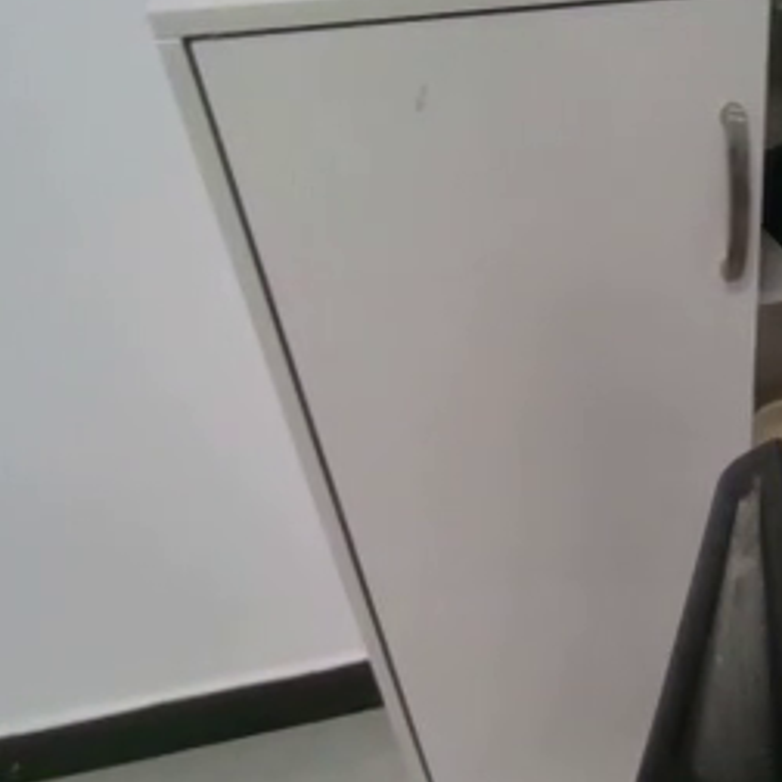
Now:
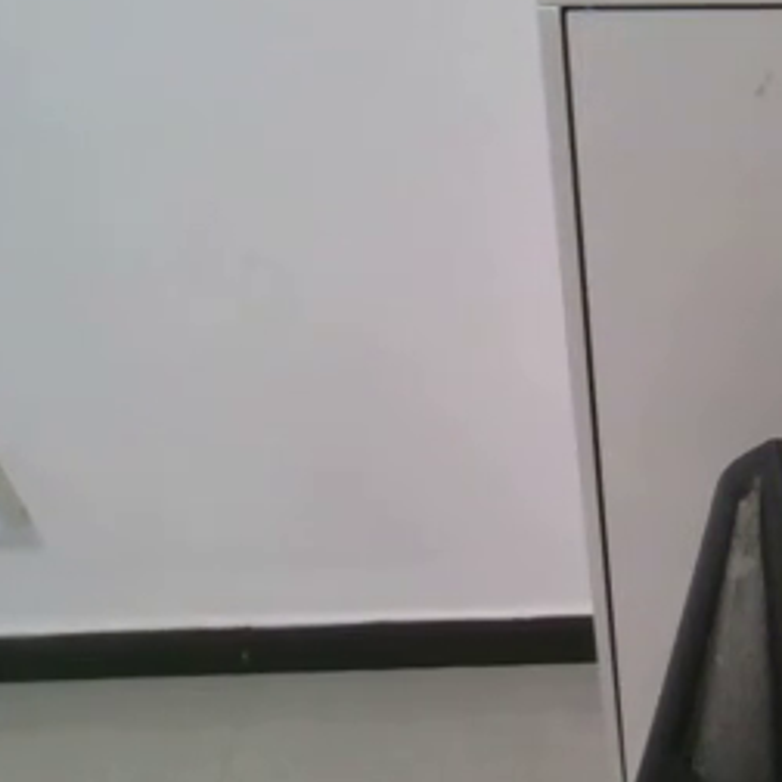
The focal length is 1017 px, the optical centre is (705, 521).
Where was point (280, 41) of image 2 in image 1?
out of view
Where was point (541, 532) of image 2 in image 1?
[325, 580]
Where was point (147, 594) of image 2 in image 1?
out of view
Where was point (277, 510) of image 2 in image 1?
[23, 604]
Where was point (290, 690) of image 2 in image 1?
out of view
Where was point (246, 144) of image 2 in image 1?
out of view
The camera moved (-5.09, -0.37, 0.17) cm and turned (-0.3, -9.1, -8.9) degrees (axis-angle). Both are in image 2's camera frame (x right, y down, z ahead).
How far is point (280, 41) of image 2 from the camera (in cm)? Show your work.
In image 1: out of view, so can't triangulate
Depth ≈ 72.6 cm
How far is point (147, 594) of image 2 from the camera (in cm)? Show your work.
In image 1: out of view, so can't triangulate
Depth ≈ 109.7 cm
